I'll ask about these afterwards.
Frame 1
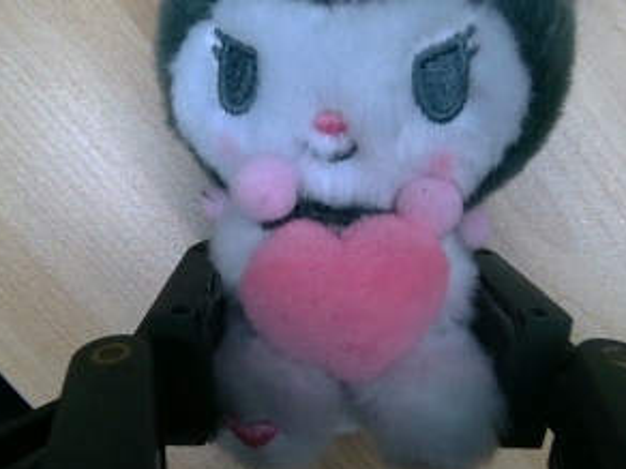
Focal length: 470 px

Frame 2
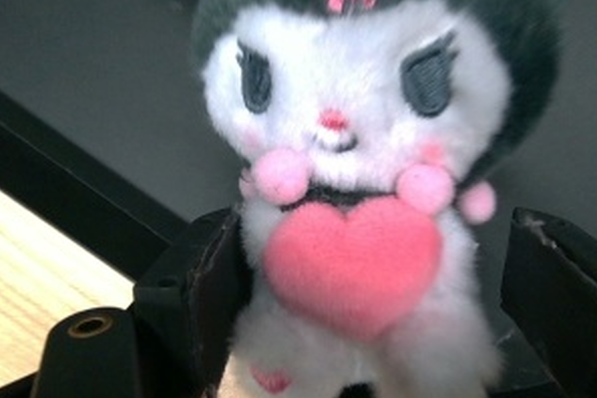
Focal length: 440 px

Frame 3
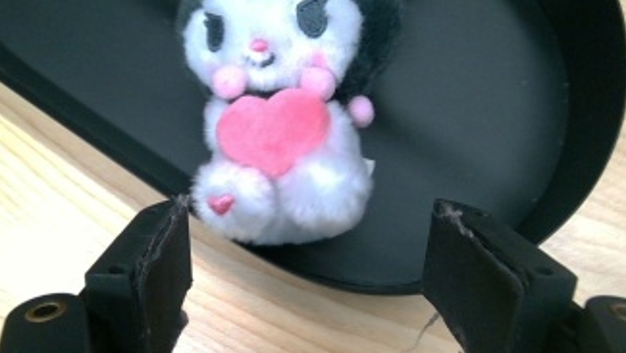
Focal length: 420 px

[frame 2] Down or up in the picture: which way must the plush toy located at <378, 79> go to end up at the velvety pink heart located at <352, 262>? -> Down
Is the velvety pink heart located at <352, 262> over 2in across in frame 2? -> No
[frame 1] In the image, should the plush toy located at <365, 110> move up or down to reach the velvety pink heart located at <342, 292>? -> Down
